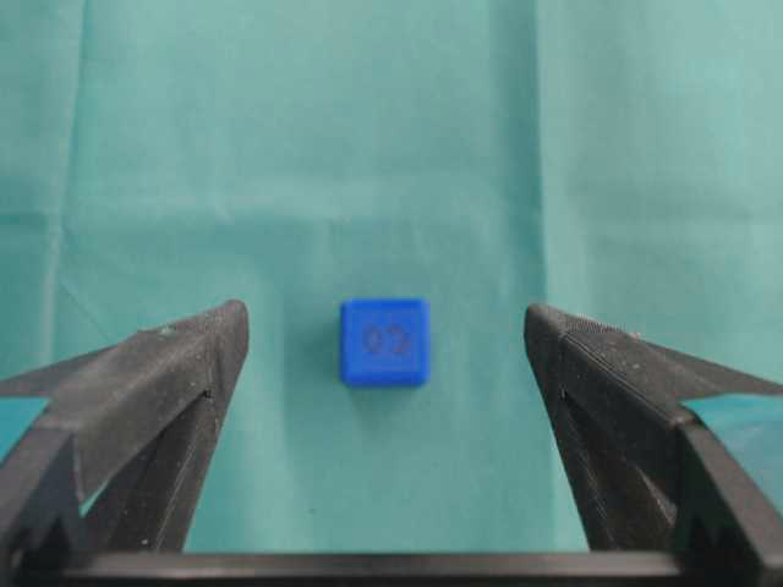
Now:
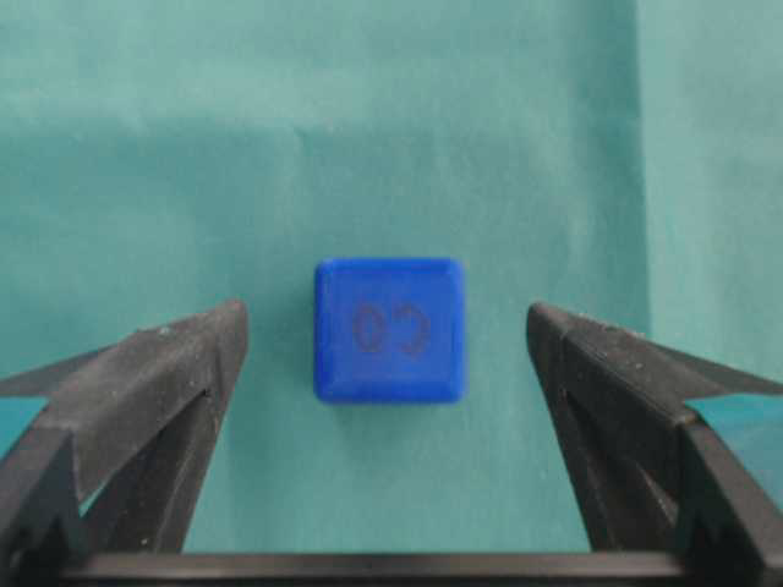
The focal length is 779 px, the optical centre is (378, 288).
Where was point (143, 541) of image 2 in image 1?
on the gripper
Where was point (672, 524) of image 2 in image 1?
on the gripper
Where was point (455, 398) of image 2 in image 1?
[424, 381]
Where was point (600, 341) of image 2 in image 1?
on the gripper
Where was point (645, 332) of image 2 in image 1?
hidden
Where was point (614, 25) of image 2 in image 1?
[526, 152]
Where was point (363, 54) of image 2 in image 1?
[368, 172]
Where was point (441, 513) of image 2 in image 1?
[418, 458]
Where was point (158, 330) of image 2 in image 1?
on the gripper
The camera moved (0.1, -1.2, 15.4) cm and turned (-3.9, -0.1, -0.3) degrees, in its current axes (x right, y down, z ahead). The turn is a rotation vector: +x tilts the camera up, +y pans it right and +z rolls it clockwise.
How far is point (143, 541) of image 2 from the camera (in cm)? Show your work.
Same point in image 1: it moves with the camera, so can't triangulate
Depth ≈ 12.2 cm
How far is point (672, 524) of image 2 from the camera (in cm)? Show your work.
Same point in image 1: it moves with the camera, so can't triangulate
Depth ≈ 12.2 cm
